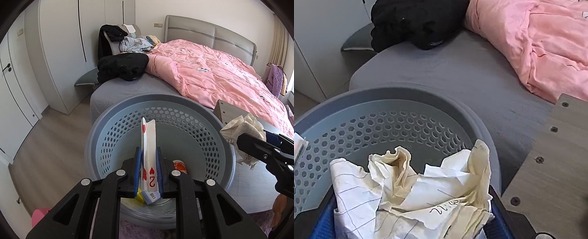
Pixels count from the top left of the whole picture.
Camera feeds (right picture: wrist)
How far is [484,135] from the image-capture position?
0.221 meters

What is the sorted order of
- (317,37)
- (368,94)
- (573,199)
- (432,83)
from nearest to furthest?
1. (573,199)
2. (368,94)
3. (432,83)
4. (317,37)

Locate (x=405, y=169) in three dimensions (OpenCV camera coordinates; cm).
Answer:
(-1.7, 2.4, 12.0)

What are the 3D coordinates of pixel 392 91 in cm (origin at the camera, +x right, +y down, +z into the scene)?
(-5.9, -3.4, 30.5)

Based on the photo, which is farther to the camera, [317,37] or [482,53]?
[317,37]

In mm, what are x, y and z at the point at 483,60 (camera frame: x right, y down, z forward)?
(105, -142, 600)

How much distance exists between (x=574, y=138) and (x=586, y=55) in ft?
1.191

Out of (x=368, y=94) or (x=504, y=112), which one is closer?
(x=368, y=94)

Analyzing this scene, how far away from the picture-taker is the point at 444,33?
0.658 m

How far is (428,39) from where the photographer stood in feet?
2.153

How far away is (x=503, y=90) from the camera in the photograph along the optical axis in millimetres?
510

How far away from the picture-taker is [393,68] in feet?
2.207

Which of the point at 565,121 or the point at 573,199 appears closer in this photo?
the point at 573,199

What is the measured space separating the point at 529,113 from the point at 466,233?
39.0 centimetres

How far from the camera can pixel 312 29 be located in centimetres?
121.1

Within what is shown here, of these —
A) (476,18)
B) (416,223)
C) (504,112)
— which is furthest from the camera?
(476,18)

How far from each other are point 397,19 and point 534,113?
1.469 feet

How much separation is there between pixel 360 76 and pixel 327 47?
2.656 feet

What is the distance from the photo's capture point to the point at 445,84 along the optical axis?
22.29 inches

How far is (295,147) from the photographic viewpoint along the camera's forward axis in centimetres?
18.7

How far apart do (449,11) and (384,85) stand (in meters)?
0.445

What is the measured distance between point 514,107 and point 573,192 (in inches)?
11.50

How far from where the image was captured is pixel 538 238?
3.02 inches
